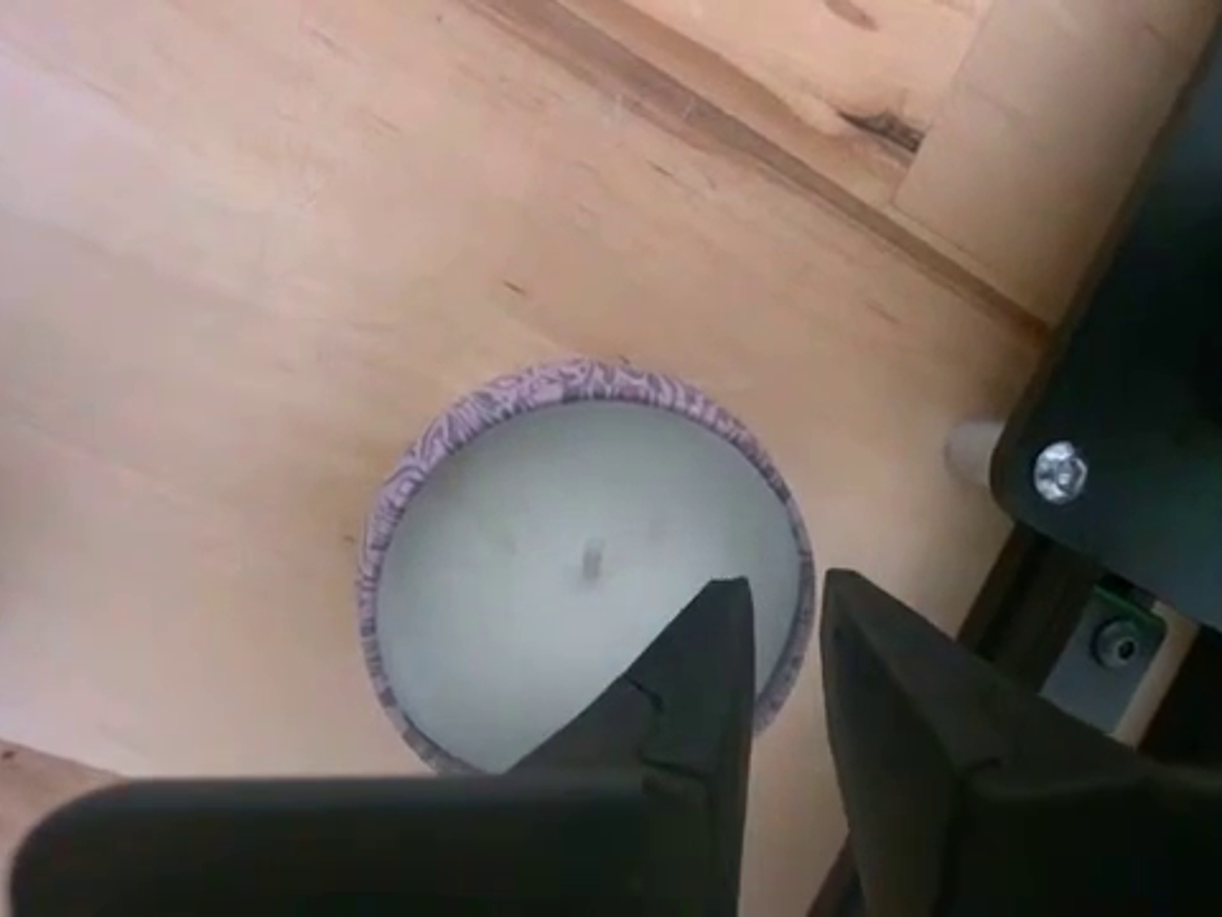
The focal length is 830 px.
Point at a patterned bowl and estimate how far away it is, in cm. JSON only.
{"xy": [523, 597], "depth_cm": 14.0}
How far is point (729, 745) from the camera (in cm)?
6.4
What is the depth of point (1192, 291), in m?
0.132
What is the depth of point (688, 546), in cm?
14.4
